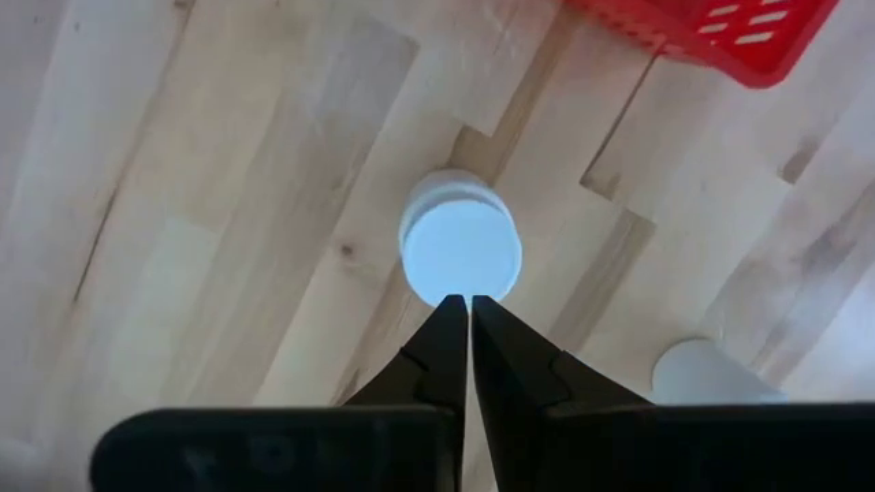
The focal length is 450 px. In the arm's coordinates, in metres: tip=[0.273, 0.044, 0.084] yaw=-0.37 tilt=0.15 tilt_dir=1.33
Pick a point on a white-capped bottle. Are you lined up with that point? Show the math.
White-capped bottle: at (460, 253)
Going straight down, the gripper lands at: (467, 274)
Offset right in the image ≈ -0.003 m
Offset up in the image ≈ 0.007 m
Image right, in the arm's axes = (cos(yaw), sin(yaw)) = (cos(-0.37), sin(-0.37)) = (0.932, -0.362)
Image up, in the arm's axes = (-sin(yaw), cos(yaw)) = (0.362, 0.932)
Move = offset right × image right + offset up × image up = -0.003 × (0.932, -0.362) + 0.007 × (0.362, 0.932) = (0.000, 0.008) m
Target = tip + move = (0.273, 0.044) + (0.000, 0.008) = (0.273, 0.052) m
Length of the move = √(0.000² + 0.008²) = 0.008 m
Lined up (within 0.02 m)? 0.008 < 0.02, so yes
